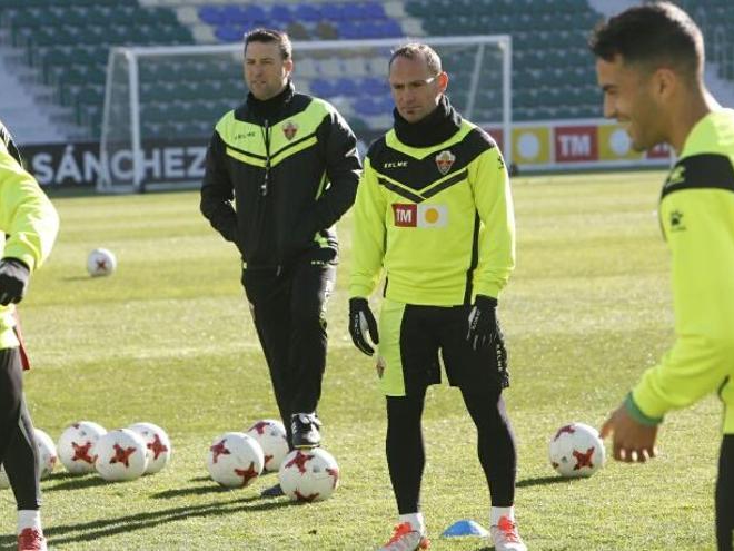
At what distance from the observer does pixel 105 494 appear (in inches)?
644

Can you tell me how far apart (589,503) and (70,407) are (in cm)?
726

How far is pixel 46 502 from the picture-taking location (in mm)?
16016

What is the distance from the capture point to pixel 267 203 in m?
16.5

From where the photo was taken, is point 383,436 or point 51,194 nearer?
point 383,436

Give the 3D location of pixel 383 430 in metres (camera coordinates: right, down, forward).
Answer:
(0.10, 0.93, 19.53)

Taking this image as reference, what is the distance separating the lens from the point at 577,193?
62107mm

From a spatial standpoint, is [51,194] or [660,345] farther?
[51,194]

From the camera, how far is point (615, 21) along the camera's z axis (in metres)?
7.84

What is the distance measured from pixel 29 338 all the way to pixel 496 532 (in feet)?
53.1

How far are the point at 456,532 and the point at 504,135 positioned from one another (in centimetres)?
6110

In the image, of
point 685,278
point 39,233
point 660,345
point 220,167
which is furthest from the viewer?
point 660,345

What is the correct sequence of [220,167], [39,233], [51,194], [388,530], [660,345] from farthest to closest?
[51,194], [660,345], [220,167], [388,530], [39,233]

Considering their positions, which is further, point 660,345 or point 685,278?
point 660,345

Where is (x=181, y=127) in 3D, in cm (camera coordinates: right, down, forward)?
(-415, -332, 7280)

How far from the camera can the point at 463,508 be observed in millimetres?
15138

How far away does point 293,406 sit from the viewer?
16358 mm

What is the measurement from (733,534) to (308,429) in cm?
863

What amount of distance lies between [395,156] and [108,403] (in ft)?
28.5

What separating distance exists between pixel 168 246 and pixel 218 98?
29.4m

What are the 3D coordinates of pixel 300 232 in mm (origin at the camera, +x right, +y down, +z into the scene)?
(-333, -218, 16314)

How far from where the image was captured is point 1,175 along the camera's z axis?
9.34 m

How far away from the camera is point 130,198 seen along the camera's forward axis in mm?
66315
